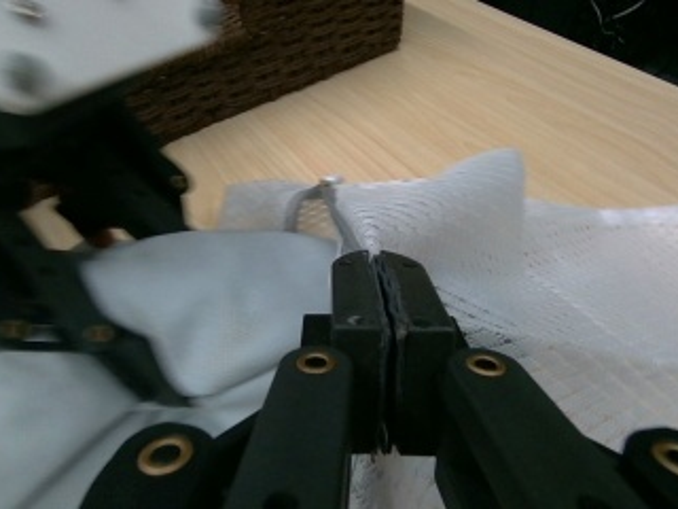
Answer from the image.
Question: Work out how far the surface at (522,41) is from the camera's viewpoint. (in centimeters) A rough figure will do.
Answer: The camera is 42 centimeters from the surface at (522,41).

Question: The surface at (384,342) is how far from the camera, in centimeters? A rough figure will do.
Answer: Roughly 8 centimeters from the viewpoint.

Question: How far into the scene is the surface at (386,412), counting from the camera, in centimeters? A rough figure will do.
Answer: Estimated at 8 centimeters.

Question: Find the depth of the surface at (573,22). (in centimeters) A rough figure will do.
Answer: The depth is 125 centimeters.

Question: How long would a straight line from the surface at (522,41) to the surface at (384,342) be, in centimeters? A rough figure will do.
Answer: Around 43 centimeters, point to point.

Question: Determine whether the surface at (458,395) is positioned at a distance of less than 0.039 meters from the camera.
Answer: Nope.

